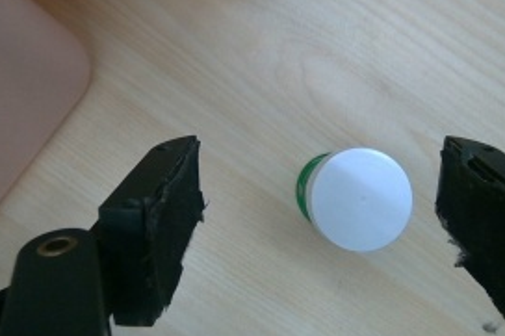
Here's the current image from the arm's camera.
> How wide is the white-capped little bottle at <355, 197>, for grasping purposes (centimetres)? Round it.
4
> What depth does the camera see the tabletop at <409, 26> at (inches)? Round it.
9
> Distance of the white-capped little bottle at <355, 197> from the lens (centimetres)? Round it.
15
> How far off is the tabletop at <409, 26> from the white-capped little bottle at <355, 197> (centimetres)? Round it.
11
